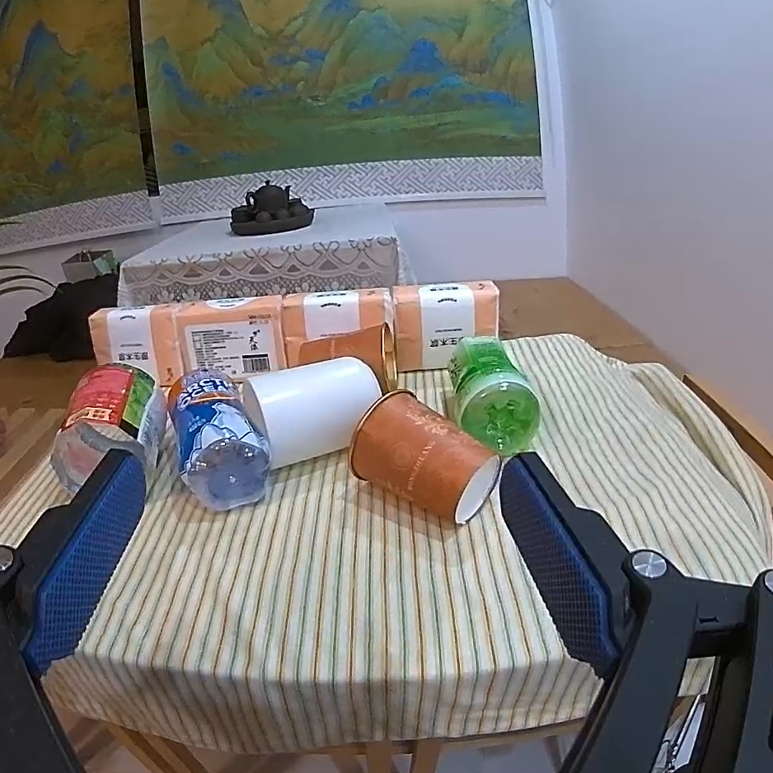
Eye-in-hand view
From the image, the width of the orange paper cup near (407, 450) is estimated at 6 cm.
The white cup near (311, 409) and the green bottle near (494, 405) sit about 14 cm from each other.
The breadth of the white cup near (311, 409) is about 7 cm.
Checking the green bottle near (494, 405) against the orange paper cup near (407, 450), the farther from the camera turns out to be the green bottle.
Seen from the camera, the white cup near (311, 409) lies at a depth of 37 cm.
